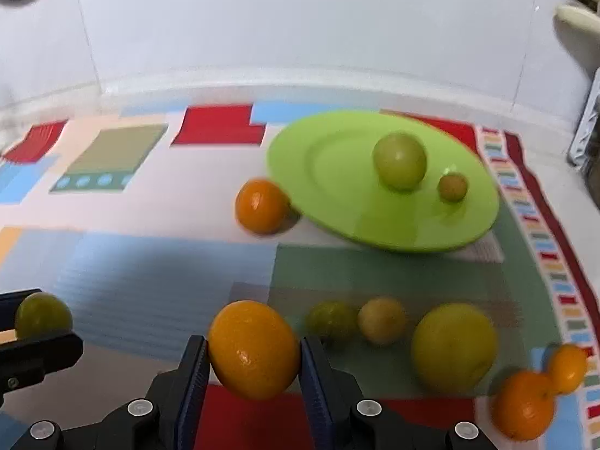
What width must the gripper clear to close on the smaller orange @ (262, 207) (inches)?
1.5 inches
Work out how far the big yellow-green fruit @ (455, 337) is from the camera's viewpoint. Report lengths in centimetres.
13.8 centimetres
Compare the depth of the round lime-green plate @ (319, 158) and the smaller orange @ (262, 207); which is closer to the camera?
the smaller orange
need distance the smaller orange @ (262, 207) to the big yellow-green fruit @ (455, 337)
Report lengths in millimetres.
150 millimetres
